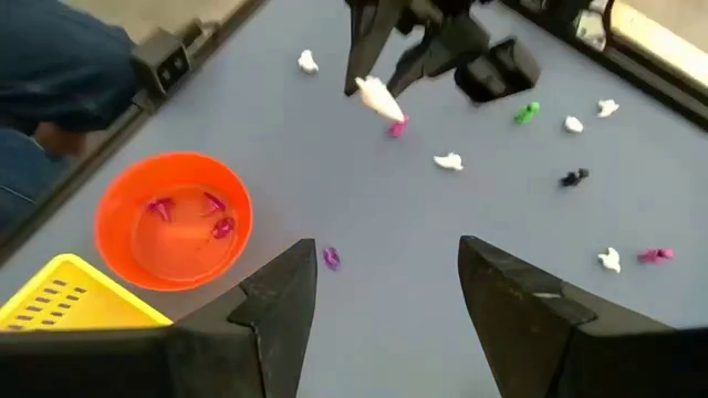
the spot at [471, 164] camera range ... 17.3 in.
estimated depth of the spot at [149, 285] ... 10.8 in.
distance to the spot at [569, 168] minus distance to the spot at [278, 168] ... 4.0 in.
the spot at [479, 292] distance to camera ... 3.6 in.
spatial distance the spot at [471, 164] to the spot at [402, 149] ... 3.6 in.
